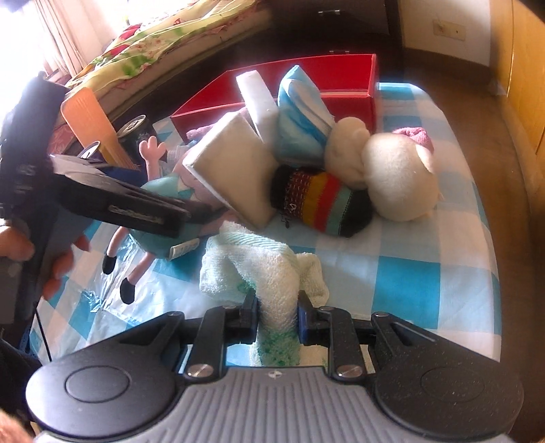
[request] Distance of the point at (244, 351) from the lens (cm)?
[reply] Roughly 18.1 cm.
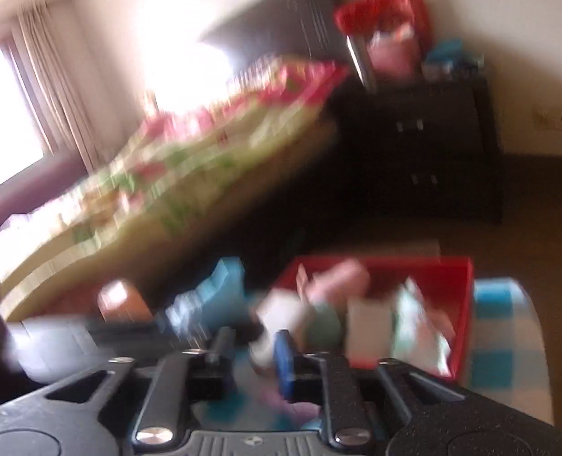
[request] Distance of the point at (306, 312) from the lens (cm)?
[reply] Roughly 39.4 cm.
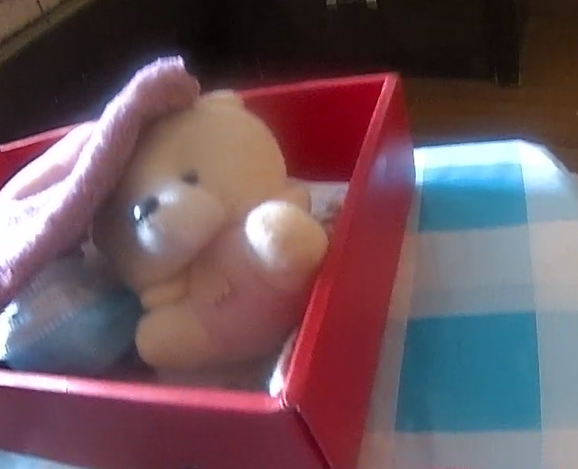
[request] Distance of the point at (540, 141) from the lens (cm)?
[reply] Roughly 76.5 cm.
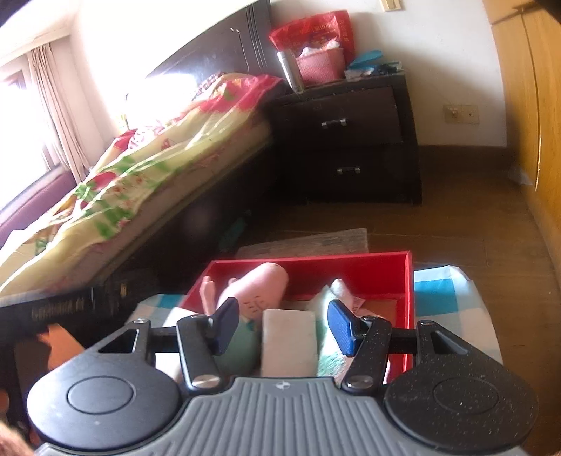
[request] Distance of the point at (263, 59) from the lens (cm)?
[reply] Roughly 101.2 cm.
